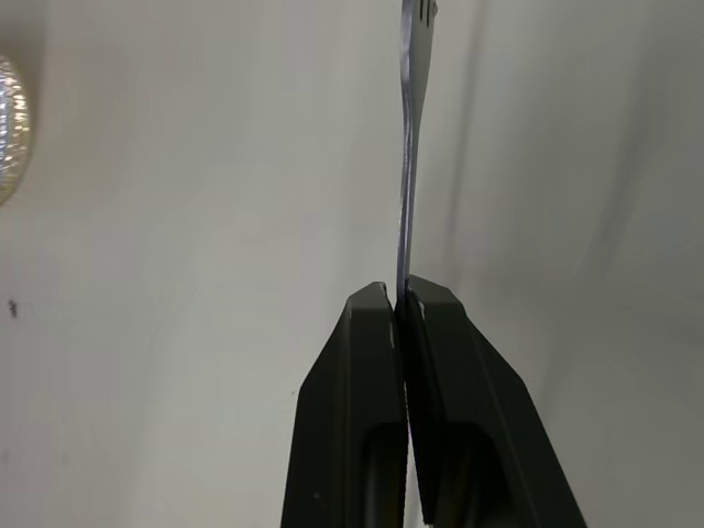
Operator: Give the depth of the point at [17, 129] relative to the camera. (in cm) Just the number.
Robot: 16.1
Operator: depth of the point at [507, 278]
(in cm) Just the number.
Robot: 11.8
Operator: What's the depth of the point at [657, 100] in this frame, in cm? Just the number.
Robot: 10.7
Operator: How far away from the viewer does the point at [523, 88] sit, in cm? Just the number.
Robot: 11.5
